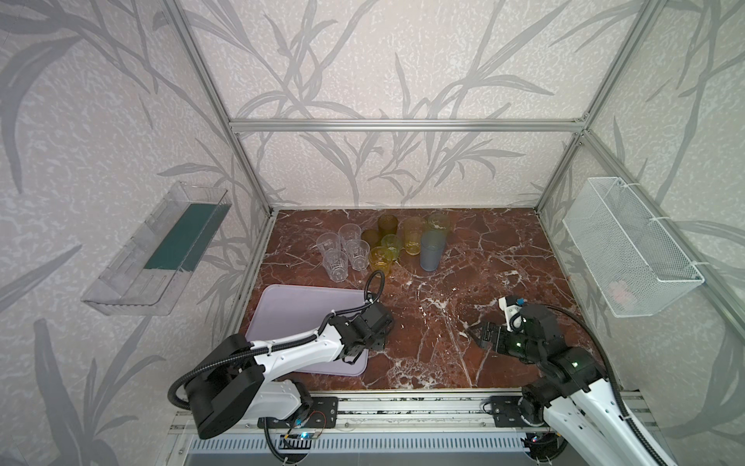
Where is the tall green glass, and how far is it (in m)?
(440, 219), 1.226 m
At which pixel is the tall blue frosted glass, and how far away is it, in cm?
(432, 248), 100.0 cm
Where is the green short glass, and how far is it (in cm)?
(392, 243), 106.3 cm
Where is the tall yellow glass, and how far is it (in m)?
(413, 233), 1.014 m
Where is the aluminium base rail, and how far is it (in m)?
(360, 412), 0.762 m
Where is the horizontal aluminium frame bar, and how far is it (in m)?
(239, 127), 0.962 m
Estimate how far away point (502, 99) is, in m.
0.932
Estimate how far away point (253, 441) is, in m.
0.715
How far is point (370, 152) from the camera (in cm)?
107.9
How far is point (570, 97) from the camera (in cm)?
92.0
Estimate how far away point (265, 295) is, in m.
0.976
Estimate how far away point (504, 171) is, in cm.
115.2
